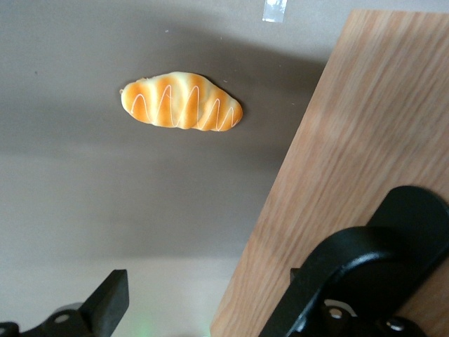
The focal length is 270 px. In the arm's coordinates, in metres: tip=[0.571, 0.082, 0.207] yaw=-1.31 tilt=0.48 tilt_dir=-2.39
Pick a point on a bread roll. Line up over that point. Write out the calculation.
Bread roll: at (183, 111)
Where the gripper would land: (174, 123)
Gap right in the image ≈ 0.009 m
Gap up in the image ≈ 0.028 m
Image right, in the arm's axes = (cos(yaw), sin(yaw)) = (cos(-1.31), sin(-1.31)) = (0.258, -0.966)
Image up, in the arm's axes = (-sin(yaw), cos(yaw)) = (0.966, 0.258)
Move = gap right × image right + gap up × image up = 0.009 × (0.258, -0.966) + 0.028 × (0.966, 0.258) = (0.029, -0.001) m
Target = tip + move = (0.571, 0.082) + (0.029, -0.001) = (0.600, 0.081) m
Length of the move = √(0.029² + (-0.001)²) = 0.029 m
Lined up before moving (within 0.02 m)? 0.029 ≥ 0.02, so no
